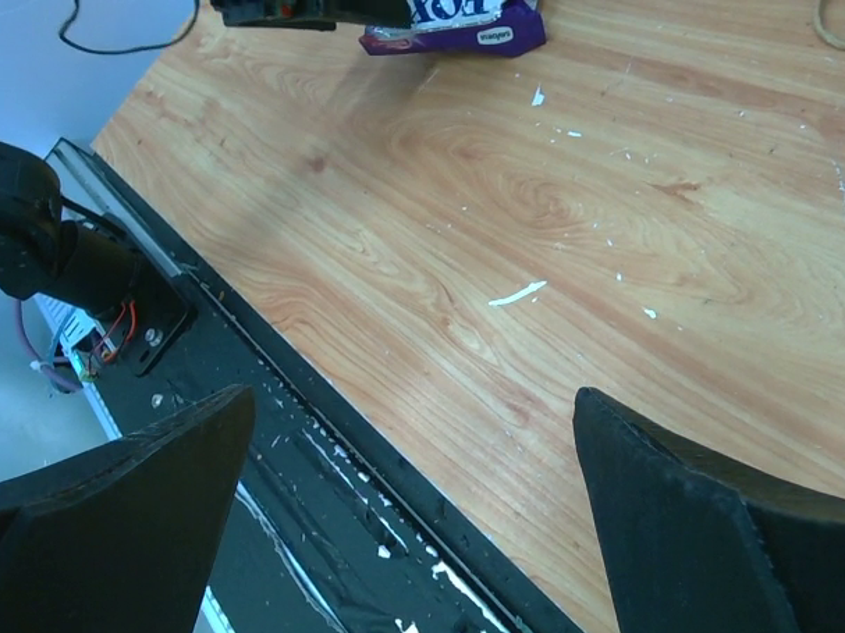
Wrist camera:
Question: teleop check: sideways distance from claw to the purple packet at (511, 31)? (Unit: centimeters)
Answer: right: 5.6 cm

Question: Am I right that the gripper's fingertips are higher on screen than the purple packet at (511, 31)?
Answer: no

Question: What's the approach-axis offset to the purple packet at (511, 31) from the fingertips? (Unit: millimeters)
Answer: about 294 mm

